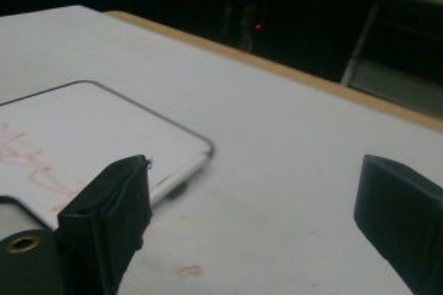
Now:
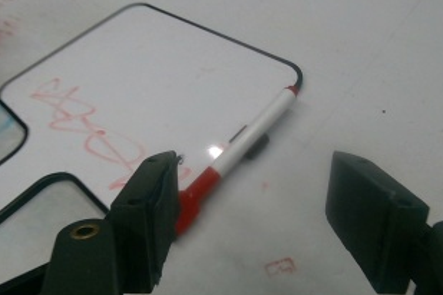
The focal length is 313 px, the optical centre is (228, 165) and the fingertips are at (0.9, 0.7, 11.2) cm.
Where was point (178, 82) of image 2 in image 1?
[119, 140]
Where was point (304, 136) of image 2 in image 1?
[213, 187]
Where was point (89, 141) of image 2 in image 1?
[34, 174]
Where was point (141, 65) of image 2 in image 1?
[87, 124]
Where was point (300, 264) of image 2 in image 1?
[205, 269]
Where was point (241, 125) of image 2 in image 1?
[166, 175]
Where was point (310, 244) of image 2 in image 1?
[213, 256]
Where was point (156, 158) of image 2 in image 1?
[120, 163]
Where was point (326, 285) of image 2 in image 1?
[223, 283]
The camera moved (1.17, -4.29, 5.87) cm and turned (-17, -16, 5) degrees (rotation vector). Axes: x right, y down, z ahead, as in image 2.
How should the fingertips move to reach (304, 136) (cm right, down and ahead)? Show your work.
In image 1: (213, 187)
Lens distortion: small
Corrected for the turn = (213, 187) rotated by (17, 16, -5) degrees = (301, 89)
Disparity in y = 89 - 136 = -47 px
Pixels from centre = 89 - 165 = -76 px
Depth = (focal length · move down - pixels from centre · move ahead) / disparity = (313 · (-4.29) - (-76) · 5.87) / (-47) = (-1342.77 - (-446.12)) / (-47) = -896.65 / (-47) = 19.1 cm
Right of the camera = (x - centre x) · depth / focal length = (304 - 228) · 19.1 / 313 = 4.6 cm
Down from the camera = (y - centre y) · depth / focal length = (136 - 165) · 19.1 / 313 = -1.8 cm
From the fingertips = (right, down, depth) - fingertips = (4.6, -1.8, 19.1) - (0.9, 0.7, 11.2) = (3.7, -2.5, 7.9) cm
Between the fingers? no
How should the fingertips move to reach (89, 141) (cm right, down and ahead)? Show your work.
In image 1: (34, 174)
Lens distortion: small
Corrected for the turn = (34, 174) rotated by (17, 16, -5) degrees = (134, 95)
Disparity in y = 95 - 141 = -46 px
Pixels from centre = 95 - 165 = -70 px
Depth = (focal length · move down - pixels from centre · move ahead) / disparity = (313 · (-4.29) - (-70) · 5.87) / (-46) = (-1342.77 - (-410.9)) / (-46) = -931.87 / (-46) = 20.3 cm
Right of the camera = (x - centre x) · depth / focal length = (89 - 228) · 20.3 / 313 = -9.0 cm
Down from the camera = (y - centre y) · depth / focal length = (141 - 165) · 20.3 / 313 = -1.6 cm
From the fingertips = (right, down, depth) - fingertips = (-9.0, -1.6, 20.3) - (0.9, 0.7, 11.2) = (-9.9, -2.3, 9.1) cm
Between the fingers? no
